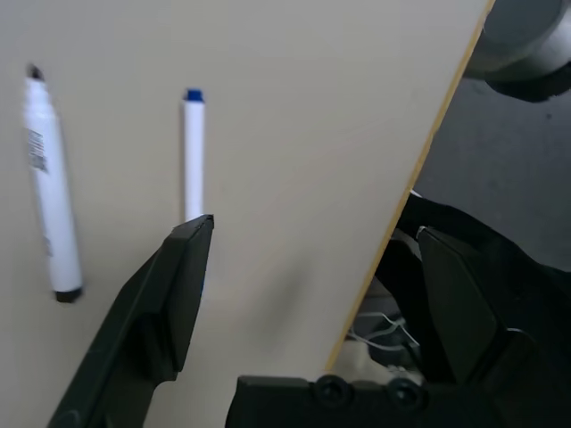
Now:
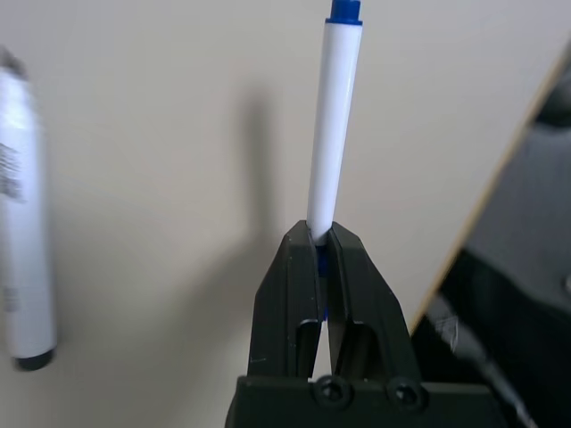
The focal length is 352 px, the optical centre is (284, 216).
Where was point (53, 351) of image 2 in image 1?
[81, 290]
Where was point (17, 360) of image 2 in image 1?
[56, 293]
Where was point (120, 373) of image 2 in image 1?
hidden
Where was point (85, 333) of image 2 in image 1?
[102, 275]
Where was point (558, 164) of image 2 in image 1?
out of view
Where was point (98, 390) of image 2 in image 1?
hidden
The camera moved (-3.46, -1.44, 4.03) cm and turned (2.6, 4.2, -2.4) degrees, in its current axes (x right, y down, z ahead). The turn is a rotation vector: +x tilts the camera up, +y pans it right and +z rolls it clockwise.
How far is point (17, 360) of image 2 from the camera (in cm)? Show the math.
Match in image 1: (56, 293)
Lens distortion: small
Corrected for the turn = (56, 293) rotated by (-2.6, -4.2, 2.4) degrees = (11, 304)
Parallax in y = 304 - 360 = -56 px
Pixels from centre = 304 - 216 = 88 px
Depth = (focal length × move down - pixels from centre × move ahead) / parallax = (352 × (-1.44) - 88 × 4.03) / (-56) = (-506.88 - 354.64) / (-56) = -861.52 / (-56) = 15.4 cm
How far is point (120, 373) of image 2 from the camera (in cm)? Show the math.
Match in image 1: hidden, so can't triangulate
Estimated depth ≈ 17.5 cm
